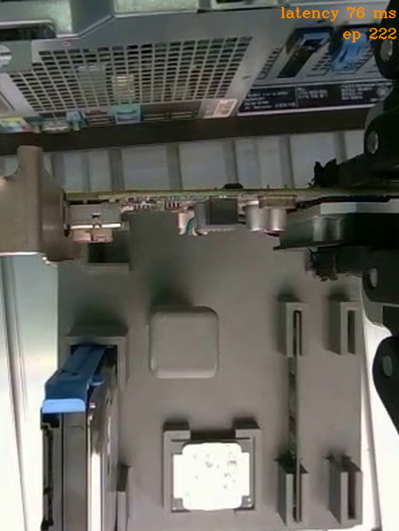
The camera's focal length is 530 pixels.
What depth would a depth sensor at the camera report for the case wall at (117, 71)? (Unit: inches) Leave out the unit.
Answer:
9.9
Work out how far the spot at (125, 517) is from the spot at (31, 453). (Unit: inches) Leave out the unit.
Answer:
3.2
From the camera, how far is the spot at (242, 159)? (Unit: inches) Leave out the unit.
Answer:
14.5
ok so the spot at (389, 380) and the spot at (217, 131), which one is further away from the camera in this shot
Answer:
spot at (217, 131)
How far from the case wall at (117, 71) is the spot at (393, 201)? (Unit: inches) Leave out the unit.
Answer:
6.6
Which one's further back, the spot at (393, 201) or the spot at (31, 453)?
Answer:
spot at (31, 453)
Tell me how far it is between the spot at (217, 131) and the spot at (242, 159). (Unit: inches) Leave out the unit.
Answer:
1.2
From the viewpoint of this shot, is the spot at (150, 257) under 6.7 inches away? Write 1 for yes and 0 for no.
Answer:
0
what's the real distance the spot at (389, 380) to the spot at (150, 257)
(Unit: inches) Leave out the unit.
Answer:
10.5
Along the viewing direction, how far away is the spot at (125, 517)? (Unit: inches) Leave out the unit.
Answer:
12.9
